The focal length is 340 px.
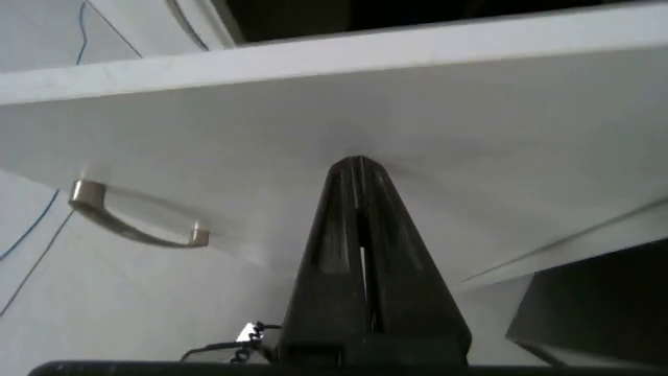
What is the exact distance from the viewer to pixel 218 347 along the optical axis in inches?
34.71

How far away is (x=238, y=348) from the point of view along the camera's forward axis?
34.24 inches

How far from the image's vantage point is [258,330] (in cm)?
88.3

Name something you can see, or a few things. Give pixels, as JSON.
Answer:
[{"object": "metal handle", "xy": [88, 195]}]
